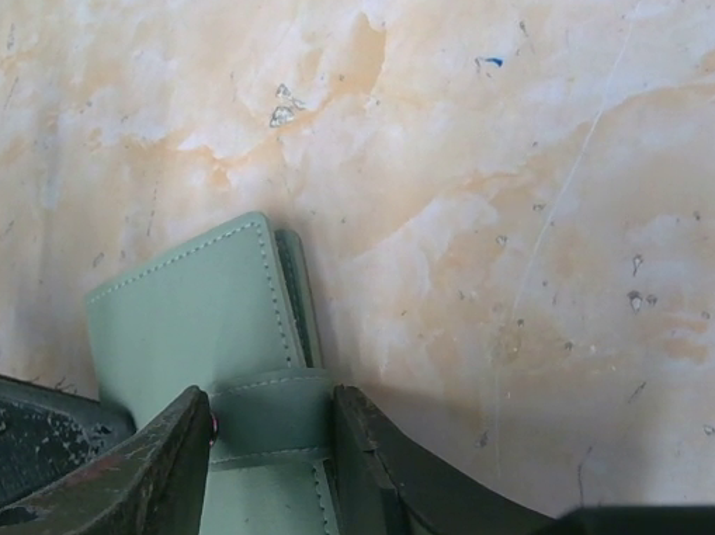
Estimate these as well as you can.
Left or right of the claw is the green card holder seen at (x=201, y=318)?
Left.
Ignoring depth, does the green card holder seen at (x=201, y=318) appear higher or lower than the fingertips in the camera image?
Higher.
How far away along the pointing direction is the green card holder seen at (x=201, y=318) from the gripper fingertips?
2.4 centimeters.
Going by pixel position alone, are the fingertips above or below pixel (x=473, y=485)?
Above.
